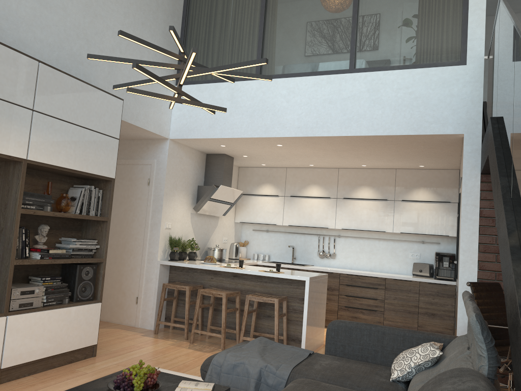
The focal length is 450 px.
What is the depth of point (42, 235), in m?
3.862
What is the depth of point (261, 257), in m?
7.566
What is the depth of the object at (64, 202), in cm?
401.1
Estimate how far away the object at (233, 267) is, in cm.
545.7
